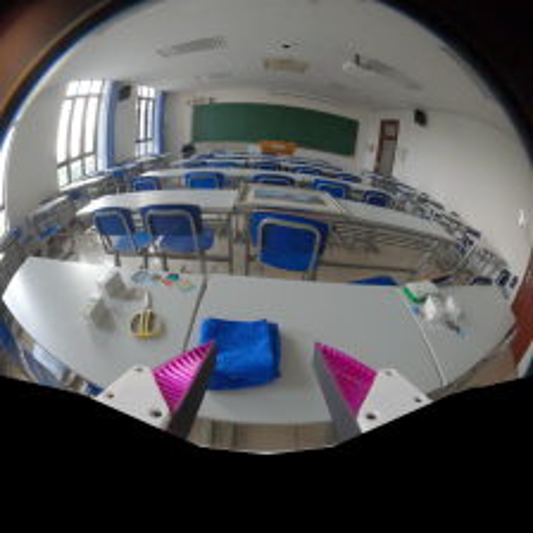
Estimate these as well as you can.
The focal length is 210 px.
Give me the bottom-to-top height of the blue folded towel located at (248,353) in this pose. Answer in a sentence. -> As it sits, the blue folded towel located at (248,353) is 5.2 cm tall.
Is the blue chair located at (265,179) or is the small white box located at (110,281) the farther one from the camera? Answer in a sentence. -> Of the blue chair located at (265,179) and the small white box located at (110,281), the camera is farther from the blue chair.
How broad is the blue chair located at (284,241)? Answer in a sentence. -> Edge to edge, the blue chair located at (284,241) spans 35.2 cm.
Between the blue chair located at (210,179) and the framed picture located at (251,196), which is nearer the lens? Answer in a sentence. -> Between the framed picture located at (251,196) and the blue chair located at (210,179), the one that comes first in depth is the framed picture.
